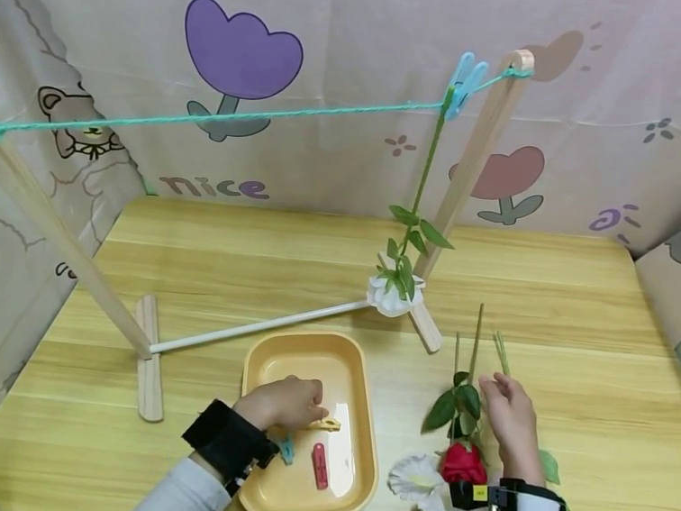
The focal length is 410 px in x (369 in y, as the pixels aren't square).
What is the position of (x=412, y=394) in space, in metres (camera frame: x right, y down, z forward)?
(0.106, 0.225, 0.605)

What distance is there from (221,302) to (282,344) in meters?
0.157

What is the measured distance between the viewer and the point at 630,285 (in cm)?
75.3

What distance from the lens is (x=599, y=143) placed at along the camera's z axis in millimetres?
632

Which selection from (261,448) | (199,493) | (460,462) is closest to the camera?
(199,493)

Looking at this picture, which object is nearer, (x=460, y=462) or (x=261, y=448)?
(x=261, y=448)

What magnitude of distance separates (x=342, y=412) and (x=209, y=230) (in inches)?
17.09

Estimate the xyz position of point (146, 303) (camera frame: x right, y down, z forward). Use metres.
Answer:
(-0.316, 0.087, 0.667)

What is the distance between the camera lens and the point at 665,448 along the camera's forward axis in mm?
565

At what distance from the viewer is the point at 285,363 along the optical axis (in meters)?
0.602

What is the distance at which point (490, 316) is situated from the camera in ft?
2.267

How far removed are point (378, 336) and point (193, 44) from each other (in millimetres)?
520

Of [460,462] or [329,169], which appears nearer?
[460,462]

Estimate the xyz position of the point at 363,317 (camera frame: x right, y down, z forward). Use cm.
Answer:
(3.8, 11.3, 68.6)

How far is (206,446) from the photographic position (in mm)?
398

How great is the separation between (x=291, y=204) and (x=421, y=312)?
346mm

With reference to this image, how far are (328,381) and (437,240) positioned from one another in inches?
11.34

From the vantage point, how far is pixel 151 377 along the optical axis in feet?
1.925

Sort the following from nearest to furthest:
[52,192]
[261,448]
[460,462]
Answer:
[261,448]
[460,462]
[52,192]

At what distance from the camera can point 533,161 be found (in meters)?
0.660

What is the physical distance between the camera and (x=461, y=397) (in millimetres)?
596

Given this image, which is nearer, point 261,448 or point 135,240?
point 261,448

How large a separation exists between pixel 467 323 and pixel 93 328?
0.596m
